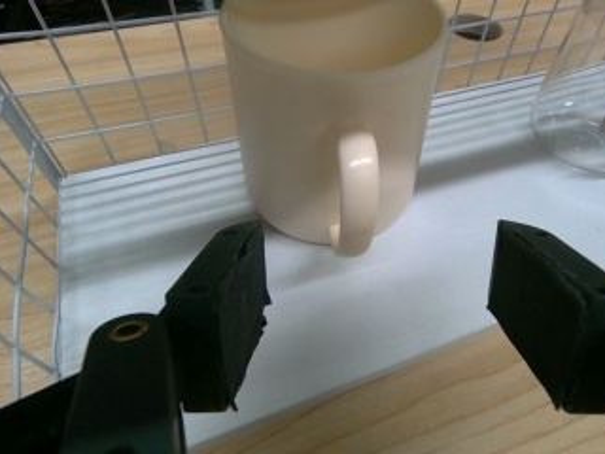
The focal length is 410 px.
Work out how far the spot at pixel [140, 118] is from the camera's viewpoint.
Approximately 27.8 centimetres.
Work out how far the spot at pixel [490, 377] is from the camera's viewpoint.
Approximately 17.0 centimetres.
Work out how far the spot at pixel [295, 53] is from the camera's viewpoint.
Approximately 17.6 centimetres.
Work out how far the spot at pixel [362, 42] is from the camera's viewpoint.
Approximately 17.6 centimetres.
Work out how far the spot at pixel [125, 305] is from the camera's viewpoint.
Approximately 17.9 centimetres.
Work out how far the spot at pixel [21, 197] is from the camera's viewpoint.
Approximately 23.9 centimetres.
